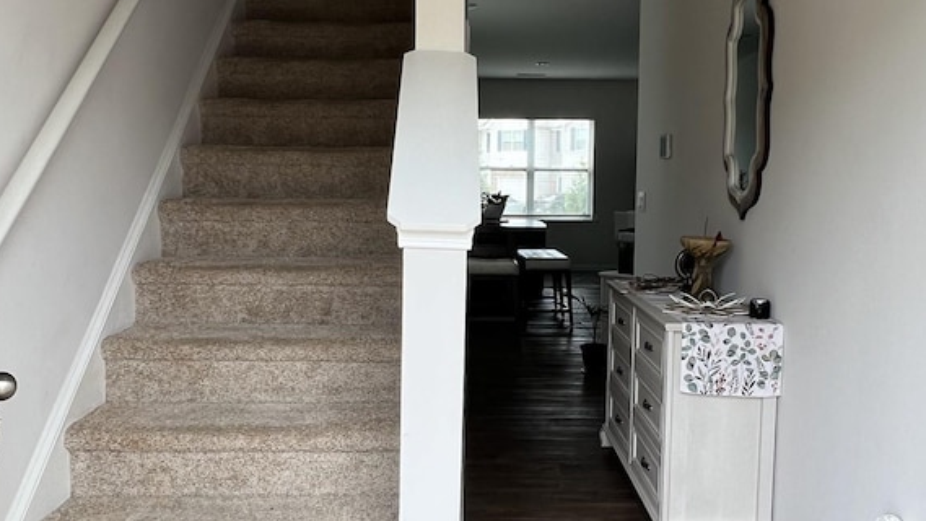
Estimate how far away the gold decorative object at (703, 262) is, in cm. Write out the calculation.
Opposite edges: (698, 236), (698, 298)
Physical size ≈ 23.0 cm
Size in the image = 298 − 236 = 62 px
Focal length ≈ 850 px
Distance from the camera = focal length × physical size ÷ size in the image = 850 × 23.0 ÷ 62 = 315.3 cm
